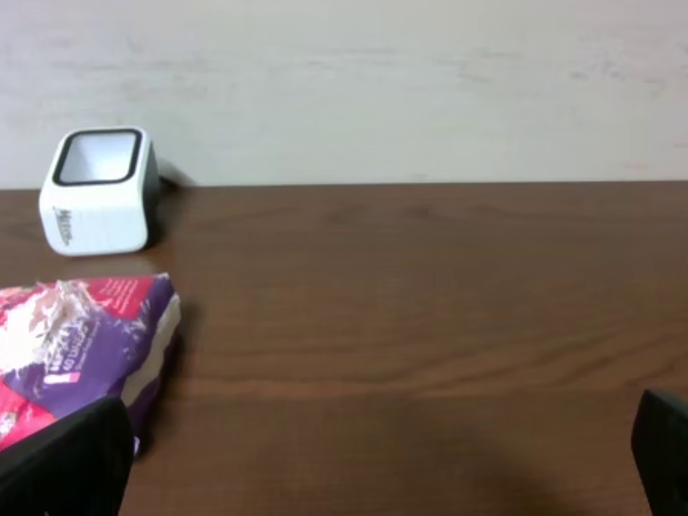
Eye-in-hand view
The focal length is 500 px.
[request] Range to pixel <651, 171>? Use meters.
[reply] 0.591
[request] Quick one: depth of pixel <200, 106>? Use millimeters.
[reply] 560
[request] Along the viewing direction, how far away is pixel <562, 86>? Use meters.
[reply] 0.542
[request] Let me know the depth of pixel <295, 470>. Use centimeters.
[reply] 27.1
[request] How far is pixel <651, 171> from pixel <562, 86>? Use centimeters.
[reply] 16.7
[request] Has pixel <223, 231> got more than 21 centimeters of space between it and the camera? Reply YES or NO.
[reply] YES.
